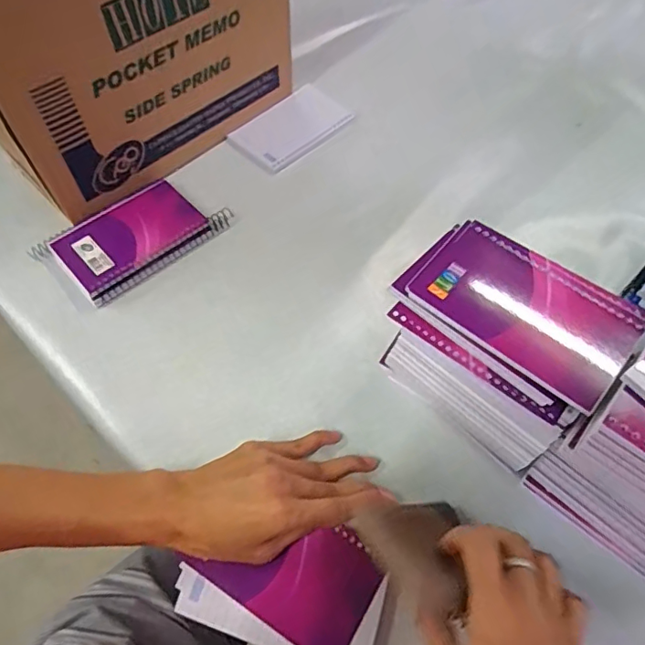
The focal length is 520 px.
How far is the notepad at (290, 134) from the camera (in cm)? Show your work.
Endpoints: (248, 158), (335, 101)
True span ≈ 12.0 cm
Span in the image = √((335 - 248)² + (158 - 101)²) = 104 px
Depth = focal length · true span / span in the image = 520 · 12.0 / 104 = 60.0 cm
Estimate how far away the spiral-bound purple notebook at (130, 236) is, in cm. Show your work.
Endpoints: (80, 292), (228, 208)
True span ≈ 16.6 cm
Span in the image = √((228 - 80)² + (292 - 208)²) = 170 px
Depth = focal length · true span / span in the image = 520 · 16.6 / 170 = 50.8 cm
